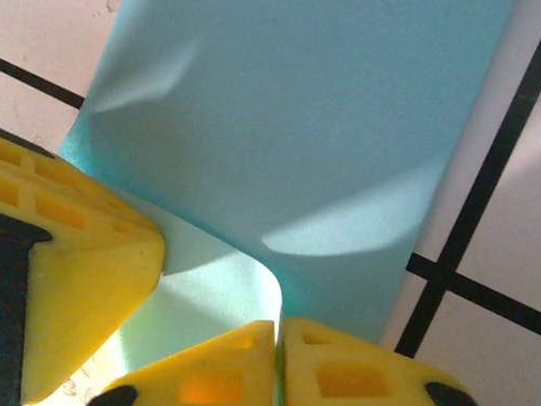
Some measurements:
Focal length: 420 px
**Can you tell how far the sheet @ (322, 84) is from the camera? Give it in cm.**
Somewhere near 9.5 cm.

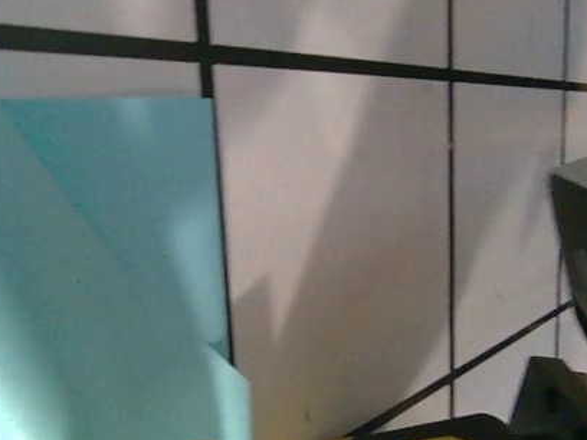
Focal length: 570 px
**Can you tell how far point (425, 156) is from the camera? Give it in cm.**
Somewhere near 18.0 cm.

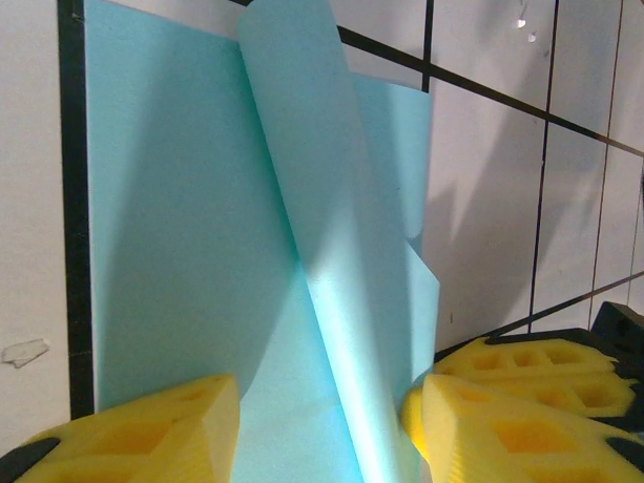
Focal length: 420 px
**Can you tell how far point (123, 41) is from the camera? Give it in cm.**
Somewhere near 7.4 cm.

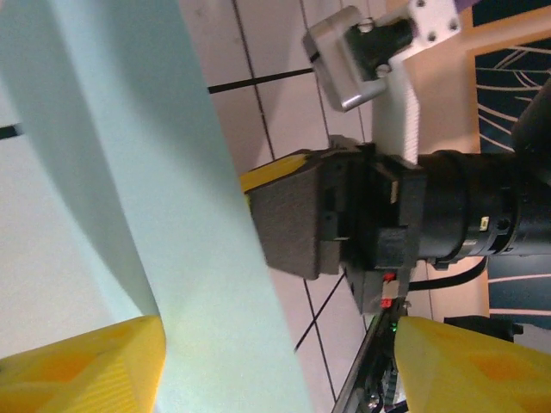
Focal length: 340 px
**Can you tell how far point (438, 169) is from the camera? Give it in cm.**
Somewhere near 16.9 cm.

